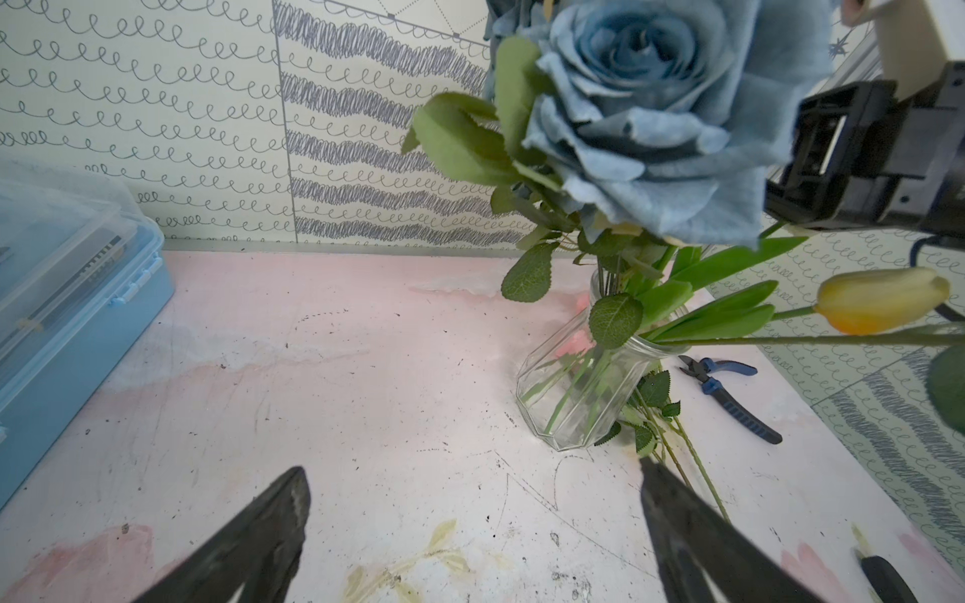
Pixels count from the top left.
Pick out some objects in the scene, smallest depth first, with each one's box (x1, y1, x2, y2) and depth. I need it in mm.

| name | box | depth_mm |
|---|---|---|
| green leafy stem | [595, 364, 730, 523] | 423 |
| blue-handled pliers | [679, 355, 783, 444] | 501 |

